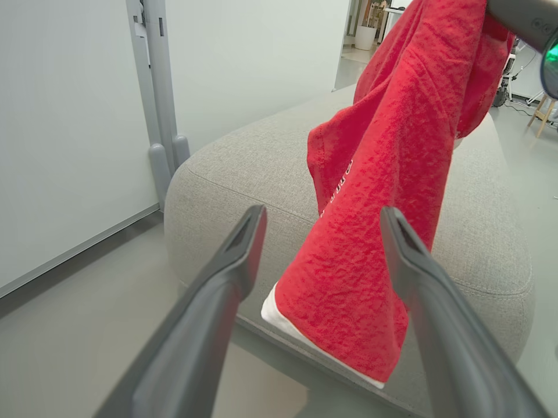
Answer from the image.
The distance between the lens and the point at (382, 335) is 18.3 centimetres.
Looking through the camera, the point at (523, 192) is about 125.7 centimetres away.
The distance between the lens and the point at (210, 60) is 73.6 centimetres.
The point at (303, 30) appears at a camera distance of 101.8 centimetres.
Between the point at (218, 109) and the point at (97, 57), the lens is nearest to the point at (97, 57).
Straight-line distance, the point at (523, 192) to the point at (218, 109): 148.2 centimetres.
